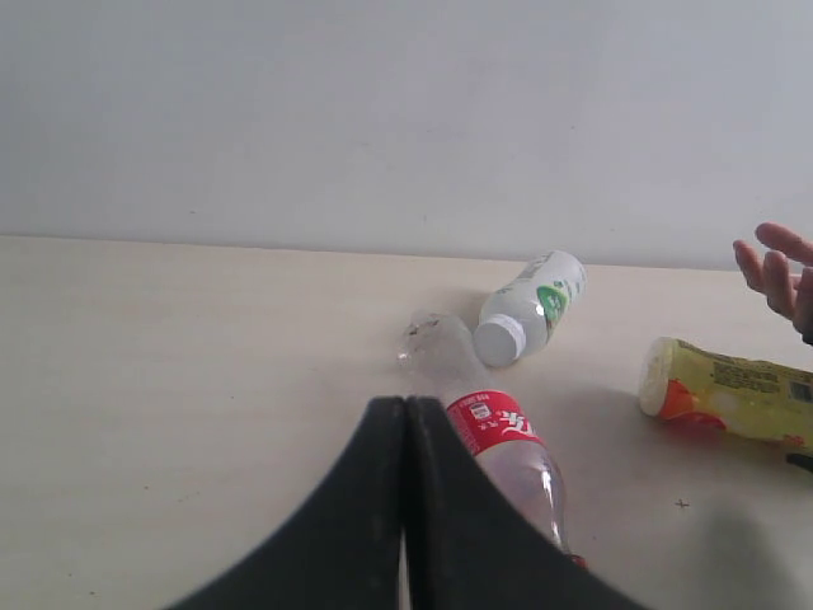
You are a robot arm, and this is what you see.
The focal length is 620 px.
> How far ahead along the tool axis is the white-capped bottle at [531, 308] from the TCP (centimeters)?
38.9
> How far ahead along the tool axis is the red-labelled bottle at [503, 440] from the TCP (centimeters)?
20.5
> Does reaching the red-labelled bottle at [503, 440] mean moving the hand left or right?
right
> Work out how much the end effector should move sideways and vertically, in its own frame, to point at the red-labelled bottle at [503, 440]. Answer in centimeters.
right 5.6, down 14.4
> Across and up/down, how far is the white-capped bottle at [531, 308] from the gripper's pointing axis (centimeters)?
right 10.7, down 14.0
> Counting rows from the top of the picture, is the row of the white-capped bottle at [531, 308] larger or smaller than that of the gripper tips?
smaller
